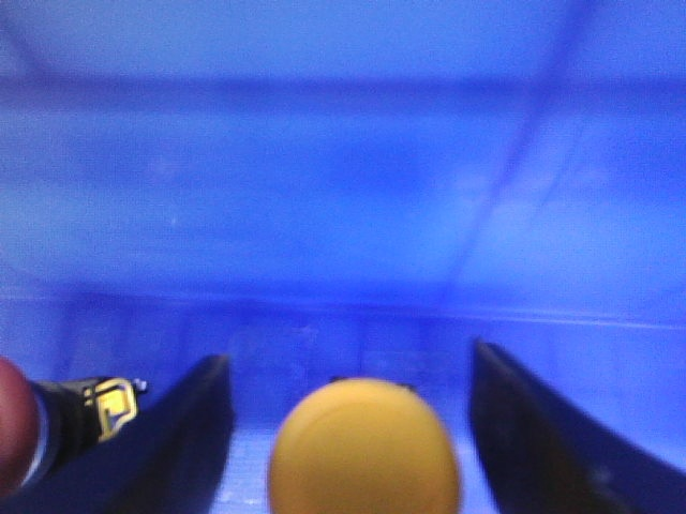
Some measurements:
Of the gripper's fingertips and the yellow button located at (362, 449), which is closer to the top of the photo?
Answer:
the gripper's fingertips
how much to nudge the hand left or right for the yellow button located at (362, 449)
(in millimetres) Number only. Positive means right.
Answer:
+2
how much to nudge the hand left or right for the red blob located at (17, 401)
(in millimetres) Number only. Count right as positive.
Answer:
-72
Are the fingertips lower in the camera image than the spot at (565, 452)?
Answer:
no
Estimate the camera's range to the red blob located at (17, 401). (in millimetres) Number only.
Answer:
114
